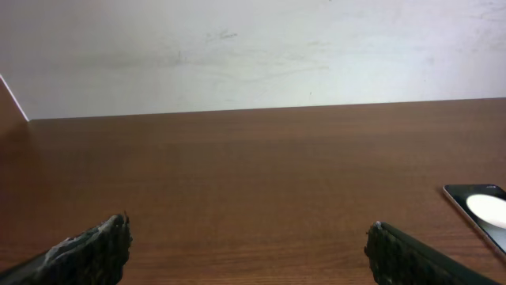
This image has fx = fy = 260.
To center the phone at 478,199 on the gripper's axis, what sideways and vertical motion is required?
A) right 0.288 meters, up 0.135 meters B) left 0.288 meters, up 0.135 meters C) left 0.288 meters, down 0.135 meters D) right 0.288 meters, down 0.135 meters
D) right 0.288 meters, down 0.135 meters
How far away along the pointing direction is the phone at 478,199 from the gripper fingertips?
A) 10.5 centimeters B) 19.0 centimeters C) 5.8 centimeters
B) 19.0 centimeters
